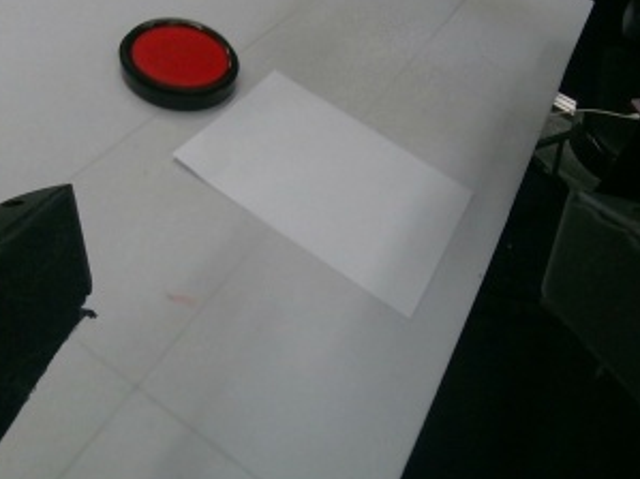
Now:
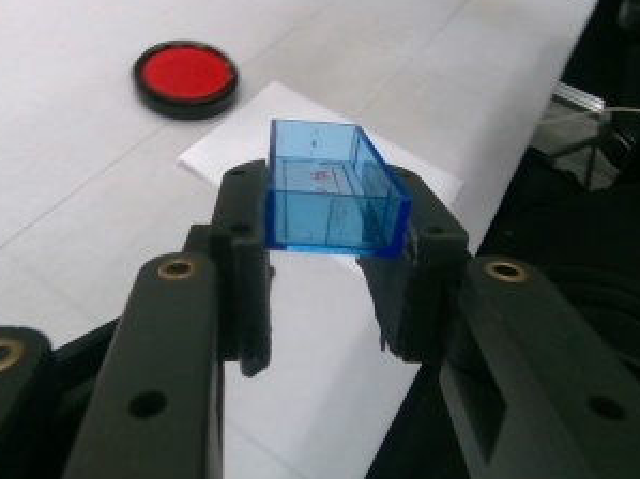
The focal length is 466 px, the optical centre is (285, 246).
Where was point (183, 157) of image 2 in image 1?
[177, 153]
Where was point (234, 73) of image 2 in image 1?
[233, 61]
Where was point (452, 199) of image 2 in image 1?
[462, 211]
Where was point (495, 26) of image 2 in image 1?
[497, 23]
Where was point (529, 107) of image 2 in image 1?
[533, 114]
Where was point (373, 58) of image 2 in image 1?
[377, 51]
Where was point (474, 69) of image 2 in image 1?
[478, 69]
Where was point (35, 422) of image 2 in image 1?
on the gripper
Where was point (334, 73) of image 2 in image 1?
[338, 65]
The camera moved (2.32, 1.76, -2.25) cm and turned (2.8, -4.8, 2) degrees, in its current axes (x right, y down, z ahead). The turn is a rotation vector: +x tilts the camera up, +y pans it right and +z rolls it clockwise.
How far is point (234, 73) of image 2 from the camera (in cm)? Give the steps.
Match in image 1: (233, 61)
Lens distortion: small
With the camera's turn undone = (233, 61) rotated by (-2.8, 4.8, -2) degrees = (267, 89)
Shift in x = 267 - 234 = 33 px
Pixels from centre = 267 - 285 = -18 px
Depth = (focal length * move right - pixels from centre * move ahead) / shift = (466 * 2.32 - (-18) * (-2.25)) / 33 = (1081.12 - 40.5) / 33 = 1040.62 / 33 = 31.5 cm
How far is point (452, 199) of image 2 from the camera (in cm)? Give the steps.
Match in image 1: (462, 211)
Lens distortion: small
With the camera's turn undone = (462, 211) rotated by (-2.8, 4.8, -2) degrees = (507, 226)
Shift in x = 507 - 452 = 55 px
Pixels from centre = 507 - 285 = 222 px
Depth = (focal length * move right - pixels from centre * move ahead) / shift = (466 * 2.32 - 222 * (-2.25)) / 55 = (1081.12 - (-499.5)) / 55 = 1580.62 / 55 = 28.7 cm
